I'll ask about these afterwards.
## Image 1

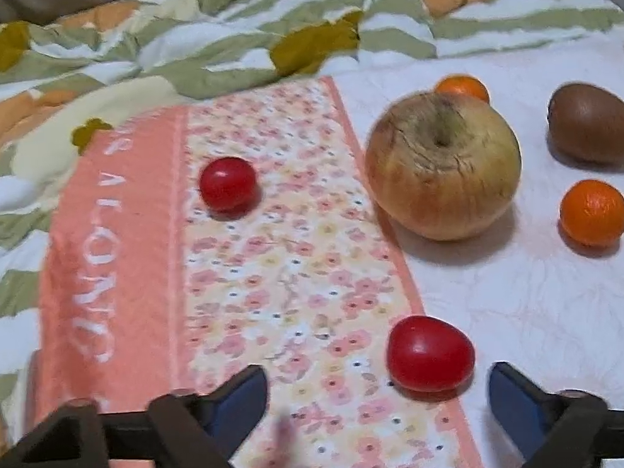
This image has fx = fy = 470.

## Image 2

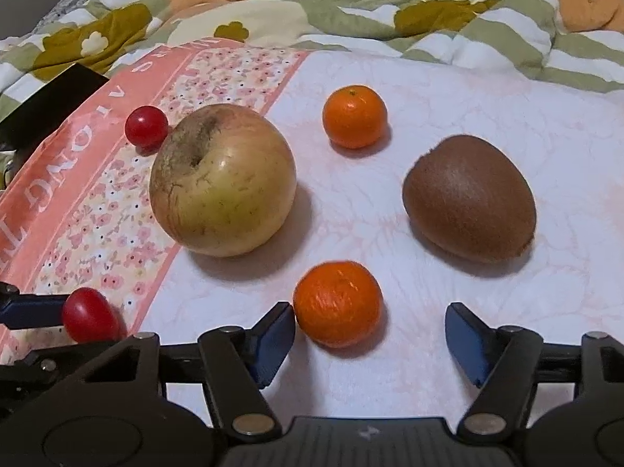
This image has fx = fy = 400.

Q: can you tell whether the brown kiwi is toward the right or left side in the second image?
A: right
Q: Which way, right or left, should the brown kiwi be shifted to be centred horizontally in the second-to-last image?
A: left
